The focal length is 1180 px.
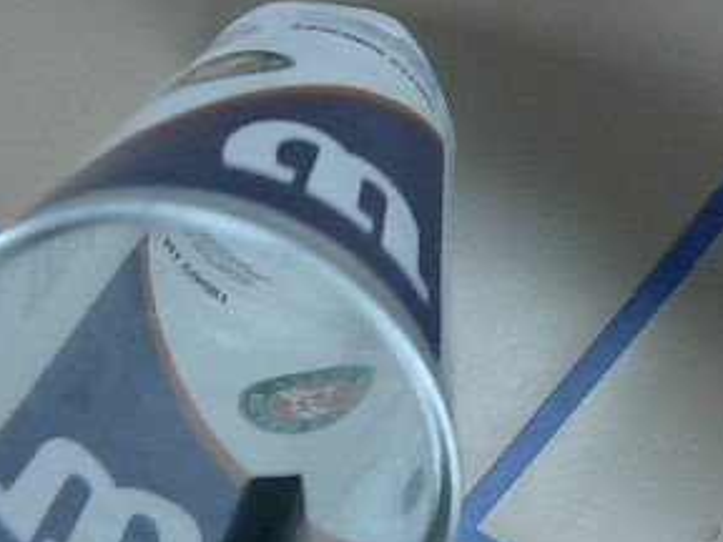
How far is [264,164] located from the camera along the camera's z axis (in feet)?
0.540

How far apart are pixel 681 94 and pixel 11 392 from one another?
22.5 centimetres

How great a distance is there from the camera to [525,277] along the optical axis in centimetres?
36.4

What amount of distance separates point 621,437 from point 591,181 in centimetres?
8.9

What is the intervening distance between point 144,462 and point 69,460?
1.7cm

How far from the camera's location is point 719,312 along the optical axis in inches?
14.33

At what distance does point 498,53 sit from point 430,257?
0.592 ft

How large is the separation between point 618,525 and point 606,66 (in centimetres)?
15.7

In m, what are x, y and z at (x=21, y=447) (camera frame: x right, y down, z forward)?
(-0.052, 0.027, 0.187)

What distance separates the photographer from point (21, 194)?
366 millimetres

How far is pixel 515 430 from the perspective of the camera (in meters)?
0.384

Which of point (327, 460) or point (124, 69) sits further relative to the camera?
point (124, 69)

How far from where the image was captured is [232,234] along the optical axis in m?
0.148

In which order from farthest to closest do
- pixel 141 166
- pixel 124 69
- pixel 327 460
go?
pixel 124 69 → pixel 327 460 → pixel 141 166

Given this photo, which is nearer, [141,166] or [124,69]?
[141,166]

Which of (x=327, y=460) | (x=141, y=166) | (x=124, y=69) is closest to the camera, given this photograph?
(x=141, y=166)

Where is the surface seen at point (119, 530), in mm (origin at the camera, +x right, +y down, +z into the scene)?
(-38, 41, 193)

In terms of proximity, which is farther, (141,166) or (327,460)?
(327,460)

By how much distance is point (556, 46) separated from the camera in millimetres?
338

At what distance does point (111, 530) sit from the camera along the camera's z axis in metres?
0.192

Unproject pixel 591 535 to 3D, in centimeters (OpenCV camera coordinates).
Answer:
(7.8, 9.0, 39.6)

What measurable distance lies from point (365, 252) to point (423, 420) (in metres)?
0.025

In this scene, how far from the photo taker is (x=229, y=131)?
0.577 ft
